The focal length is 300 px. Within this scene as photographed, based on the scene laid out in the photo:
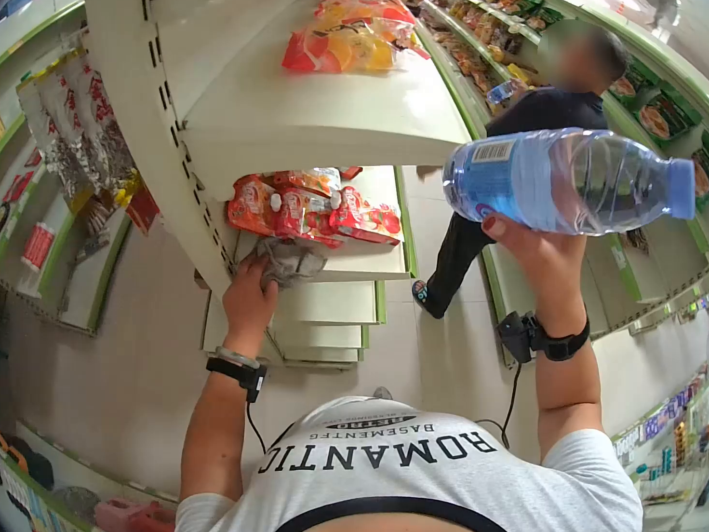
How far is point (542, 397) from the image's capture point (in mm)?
308

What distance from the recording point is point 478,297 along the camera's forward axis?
5.533 ft

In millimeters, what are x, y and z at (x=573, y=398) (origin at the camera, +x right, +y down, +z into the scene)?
(266, 167, 263)

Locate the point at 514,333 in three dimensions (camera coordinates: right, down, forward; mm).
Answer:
(165, 71, 270)

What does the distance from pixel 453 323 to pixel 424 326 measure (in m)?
0.170

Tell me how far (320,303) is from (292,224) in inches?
16.23

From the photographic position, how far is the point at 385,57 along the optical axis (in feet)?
1.083

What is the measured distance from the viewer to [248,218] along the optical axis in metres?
0.464

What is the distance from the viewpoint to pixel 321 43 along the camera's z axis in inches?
11.81

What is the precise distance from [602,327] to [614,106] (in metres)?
1.041

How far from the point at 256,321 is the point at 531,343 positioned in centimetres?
39.2

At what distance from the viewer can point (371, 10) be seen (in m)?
0.439

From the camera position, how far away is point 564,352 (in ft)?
0.798

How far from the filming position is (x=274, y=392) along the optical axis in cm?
128.8

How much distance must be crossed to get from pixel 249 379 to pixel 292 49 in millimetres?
483

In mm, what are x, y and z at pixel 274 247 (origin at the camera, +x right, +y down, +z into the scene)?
(-145, -33, 523)

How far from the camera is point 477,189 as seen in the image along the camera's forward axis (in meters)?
0.193

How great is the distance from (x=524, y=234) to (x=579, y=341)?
16.1cm
